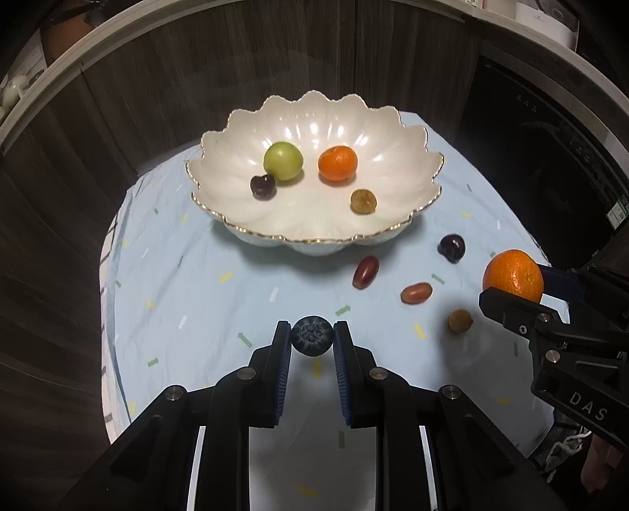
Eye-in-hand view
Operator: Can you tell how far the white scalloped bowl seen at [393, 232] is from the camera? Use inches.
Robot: 7.1 inches, roughly.
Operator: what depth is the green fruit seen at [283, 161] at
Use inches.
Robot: The camera is 10.1 inches from the green fruit seen at [283, 161].
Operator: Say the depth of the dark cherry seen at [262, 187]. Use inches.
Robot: Approximately 10.3 inches.
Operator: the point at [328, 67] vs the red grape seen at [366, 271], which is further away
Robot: The point at [328, 67] is the more distant one.
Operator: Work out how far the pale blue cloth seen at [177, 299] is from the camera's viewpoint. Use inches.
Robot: 8.7 inches.
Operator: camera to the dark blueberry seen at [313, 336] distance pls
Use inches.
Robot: 4.6 inches, roughly.
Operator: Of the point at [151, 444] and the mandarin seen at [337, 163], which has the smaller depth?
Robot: The point at [151, 444] is nearer the lens.
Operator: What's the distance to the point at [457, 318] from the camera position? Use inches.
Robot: It's 7.3 inches away.
